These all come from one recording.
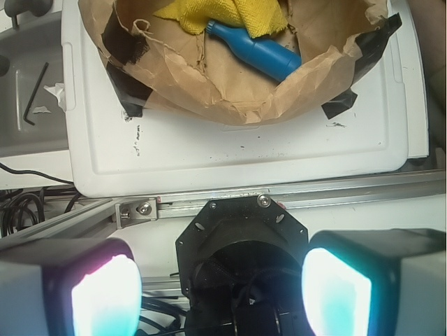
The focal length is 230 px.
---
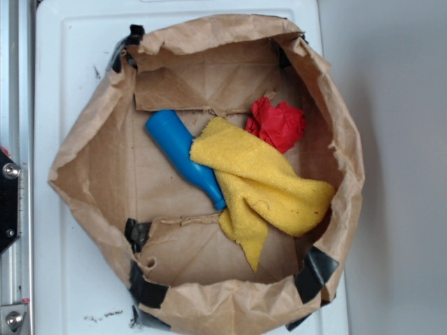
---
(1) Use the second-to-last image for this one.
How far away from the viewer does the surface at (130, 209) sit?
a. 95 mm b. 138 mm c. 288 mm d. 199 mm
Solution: c
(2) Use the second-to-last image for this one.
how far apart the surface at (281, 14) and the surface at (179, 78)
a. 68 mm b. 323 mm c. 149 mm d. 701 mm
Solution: c
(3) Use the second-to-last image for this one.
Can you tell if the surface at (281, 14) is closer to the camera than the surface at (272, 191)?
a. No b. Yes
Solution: b
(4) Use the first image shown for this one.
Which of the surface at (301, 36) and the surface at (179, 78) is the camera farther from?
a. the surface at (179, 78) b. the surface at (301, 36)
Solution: b
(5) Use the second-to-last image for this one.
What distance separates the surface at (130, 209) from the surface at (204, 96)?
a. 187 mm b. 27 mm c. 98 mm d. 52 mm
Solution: a
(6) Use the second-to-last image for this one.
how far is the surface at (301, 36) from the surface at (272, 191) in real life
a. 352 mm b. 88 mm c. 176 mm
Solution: c
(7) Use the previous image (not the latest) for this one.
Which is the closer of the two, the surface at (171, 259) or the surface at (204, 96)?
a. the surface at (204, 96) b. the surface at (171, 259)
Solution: a
